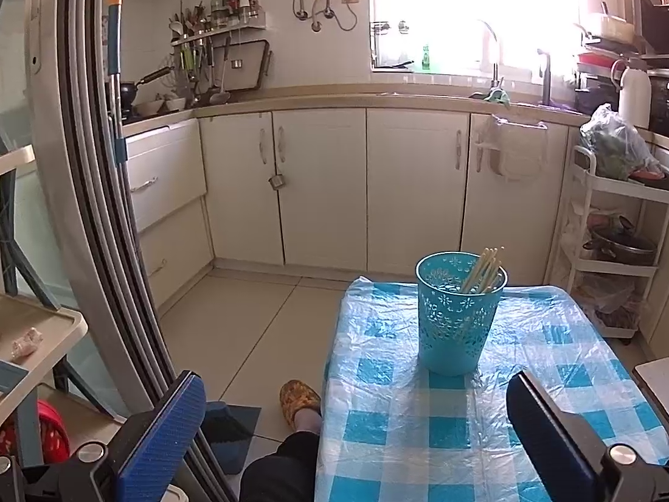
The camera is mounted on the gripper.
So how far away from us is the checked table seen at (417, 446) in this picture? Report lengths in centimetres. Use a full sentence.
The depth of the checked table seen at (417, 446) is 43.3cm.

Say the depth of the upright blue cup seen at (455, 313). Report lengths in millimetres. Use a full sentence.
In camera coordinates, the upright blue cup seen at (455, 313) has a depth of 482mm.

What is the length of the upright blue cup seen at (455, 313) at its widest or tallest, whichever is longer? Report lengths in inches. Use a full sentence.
The true length of the upright blue cup seen at (455, 313), not its pixel size, is 7.6in.

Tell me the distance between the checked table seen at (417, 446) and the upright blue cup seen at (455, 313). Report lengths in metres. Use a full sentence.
The vector from the checked table seen at (417, 446) to the upright blue cup seen at (455, 313) has a length of 0.181m.

